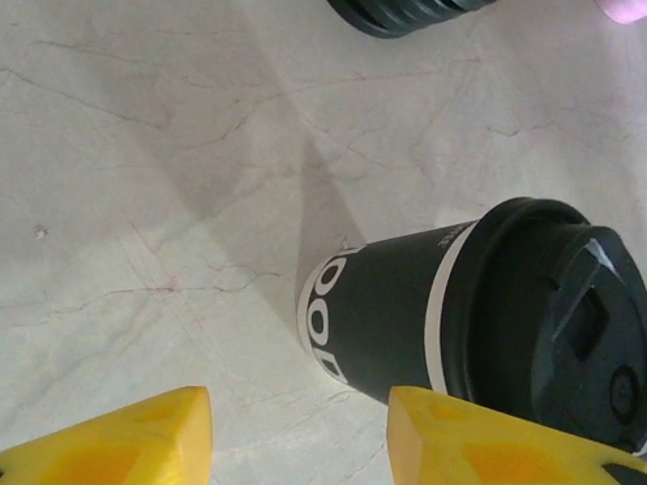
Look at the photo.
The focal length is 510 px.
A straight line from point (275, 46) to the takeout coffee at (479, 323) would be 164 mm long.
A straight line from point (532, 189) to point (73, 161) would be 283 mm long.
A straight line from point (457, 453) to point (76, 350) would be 164 mm long.
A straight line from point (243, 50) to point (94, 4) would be 66 mm long.
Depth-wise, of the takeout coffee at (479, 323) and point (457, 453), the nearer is point (457, 453).
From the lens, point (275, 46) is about 241 mm away.
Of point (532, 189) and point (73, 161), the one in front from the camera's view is point (73, 161).
